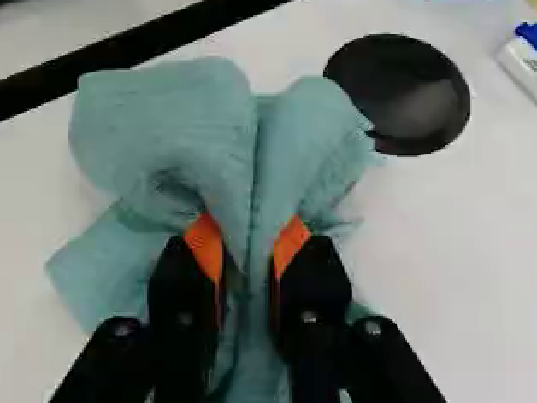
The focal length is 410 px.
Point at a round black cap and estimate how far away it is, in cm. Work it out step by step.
Position in the image: (397, 79)
Edges: (366, 36), (443, 145)
Apparent span = sqrt((443 - 366)^2 + (145 - 36)^2) = 133 px
Real span: about 8.6 cm
Depth = focal length * real span / apparent span = 410 * 8.6 / 133 = 26.5 cm
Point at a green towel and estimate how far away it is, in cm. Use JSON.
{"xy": [177, 139], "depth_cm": 14.6}
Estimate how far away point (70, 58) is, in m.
0.264
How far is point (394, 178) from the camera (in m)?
0.227
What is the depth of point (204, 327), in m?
0.120
